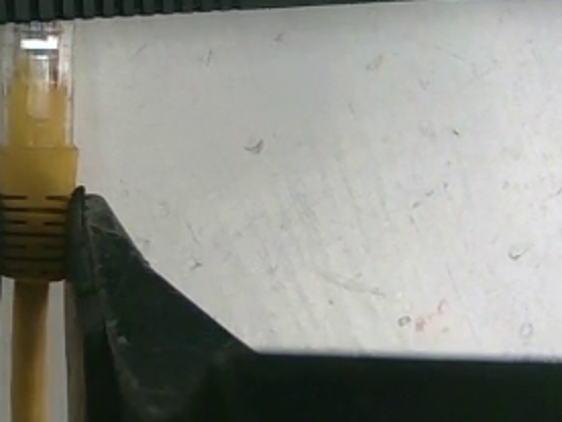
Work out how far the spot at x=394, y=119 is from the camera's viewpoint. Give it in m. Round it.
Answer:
~0.18 m
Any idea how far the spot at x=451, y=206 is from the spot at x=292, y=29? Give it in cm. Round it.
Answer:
~5 cm
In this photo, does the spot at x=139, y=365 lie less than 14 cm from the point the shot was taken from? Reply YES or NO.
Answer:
YES
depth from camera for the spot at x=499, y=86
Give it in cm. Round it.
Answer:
~18 cm
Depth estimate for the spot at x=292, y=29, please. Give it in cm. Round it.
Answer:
~16 cm
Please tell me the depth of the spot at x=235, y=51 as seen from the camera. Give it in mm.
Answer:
~162 mm
